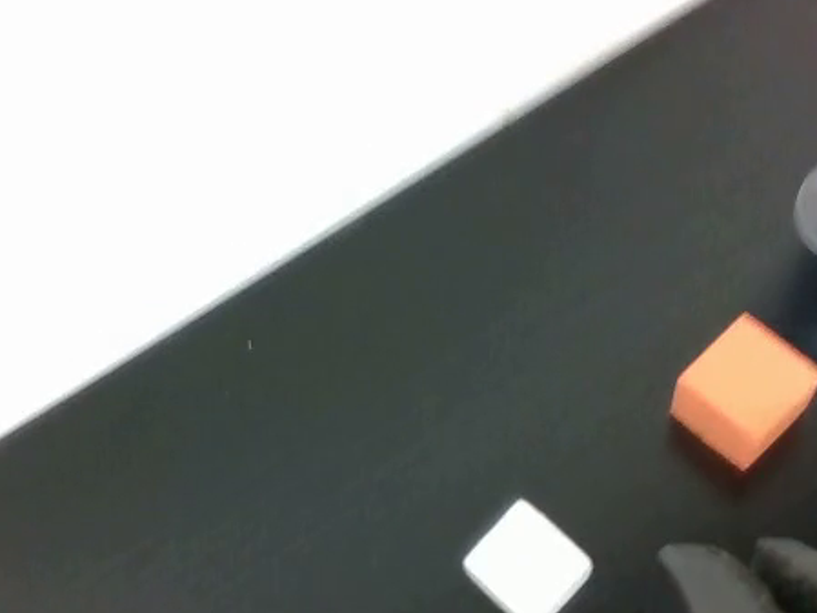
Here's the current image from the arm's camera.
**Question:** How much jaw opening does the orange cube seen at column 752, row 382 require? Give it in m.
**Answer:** Close to 0.043 m.

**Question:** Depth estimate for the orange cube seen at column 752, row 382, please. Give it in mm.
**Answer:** 431 mm from the camera.

